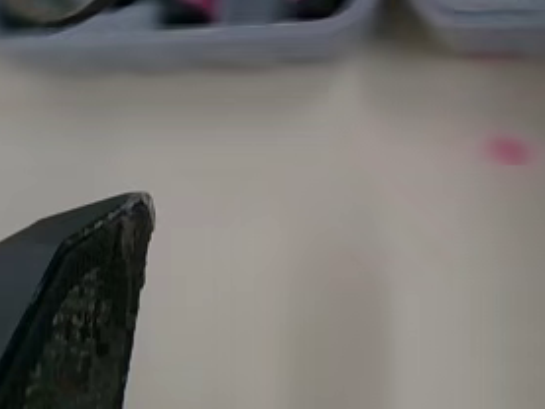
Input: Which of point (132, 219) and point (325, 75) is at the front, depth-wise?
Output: point (132, 219)
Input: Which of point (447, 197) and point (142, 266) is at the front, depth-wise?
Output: point (142, 266)
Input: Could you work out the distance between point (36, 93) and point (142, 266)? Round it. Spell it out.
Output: thirteen centimetres
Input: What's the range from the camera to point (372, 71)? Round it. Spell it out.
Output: nineteen centimetres
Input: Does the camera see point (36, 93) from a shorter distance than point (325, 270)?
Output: no
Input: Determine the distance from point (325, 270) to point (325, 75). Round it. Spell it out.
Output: five centimetres
